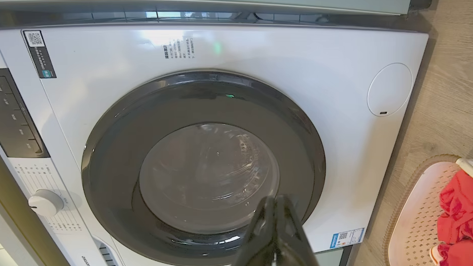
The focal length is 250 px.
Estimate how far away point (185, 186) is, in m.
0.554
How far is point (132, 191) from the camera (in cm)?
50.2
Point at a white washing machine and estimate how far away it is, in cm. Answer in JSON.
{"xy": [158, 121], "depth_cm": 43.3}
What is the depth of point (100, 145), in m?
0.428
